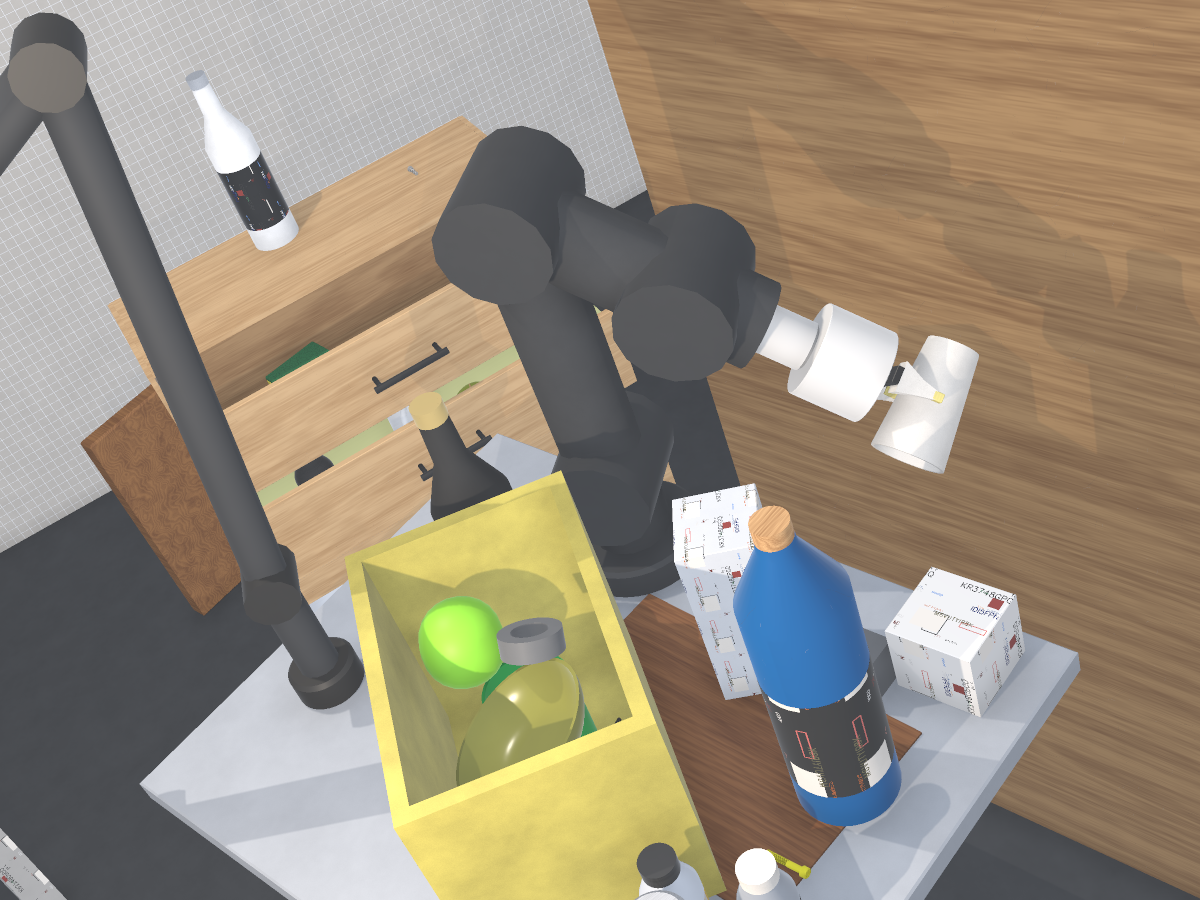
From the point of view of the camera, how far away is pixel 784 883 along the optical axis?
44.01 inches

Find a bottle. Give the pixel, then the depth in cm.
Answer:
(816, 674), 112.8 cm

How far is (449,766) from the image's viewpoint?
1.35 metres

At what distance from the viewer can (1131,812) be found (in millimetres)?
2086

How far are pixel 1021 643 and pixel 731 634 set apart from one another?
247 millimetres

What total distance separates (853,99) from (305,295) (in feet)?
3.92

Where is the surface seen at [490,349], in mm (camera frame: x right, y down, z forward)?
(-168, -154, 2379)

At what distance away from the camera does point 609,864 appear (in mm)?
1184

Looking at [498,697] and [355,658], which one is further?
[355,658]

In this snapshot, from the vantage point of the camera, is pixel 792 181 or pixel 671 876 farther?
pixel 792 181

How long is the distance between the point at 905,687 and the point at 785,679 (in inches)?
9.48

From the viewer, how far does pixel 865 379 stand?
1.28 metres

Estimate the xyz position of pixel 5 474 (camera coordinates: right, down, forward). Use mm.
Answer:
(-1309, 54, 3418)

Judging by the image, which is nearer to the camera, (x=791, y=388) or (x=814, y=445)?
(x=791, y=388)

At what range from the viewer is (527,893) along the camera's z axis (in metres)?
1.18

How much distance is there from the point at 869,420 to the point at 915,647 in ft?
2.06

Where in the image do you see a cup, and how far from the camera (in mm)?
(926, 419), 1297 mm

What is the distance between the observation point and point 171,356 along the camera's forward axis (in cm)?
125.5

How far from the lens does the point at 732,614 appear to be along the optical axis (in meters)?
1.31
